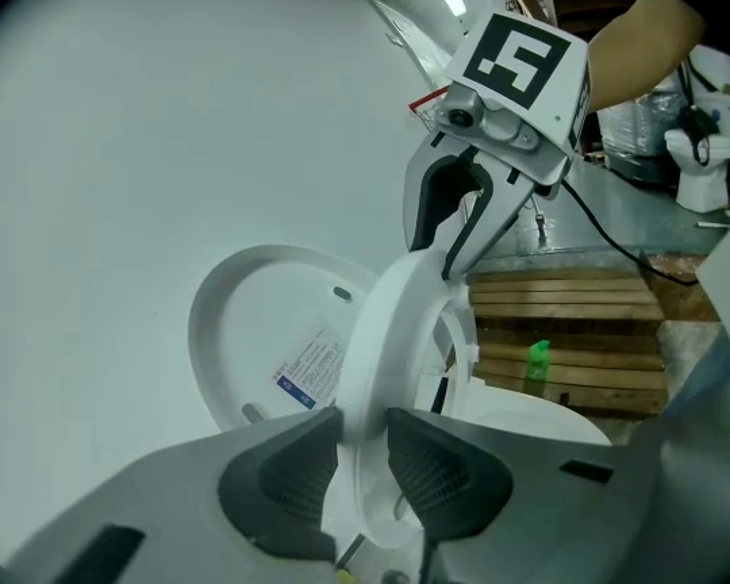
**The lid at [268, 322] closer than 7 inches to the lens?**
No.

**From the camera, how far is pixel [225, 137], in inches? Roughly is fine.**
12 inches.

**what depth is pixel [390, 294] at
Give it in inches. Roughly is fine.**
4 inches.

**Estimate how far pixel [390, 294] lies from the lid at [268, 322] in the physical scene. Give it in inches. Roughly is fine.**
10 inches.

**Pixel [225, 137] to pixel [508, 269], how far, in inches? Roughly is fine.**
52 inches.

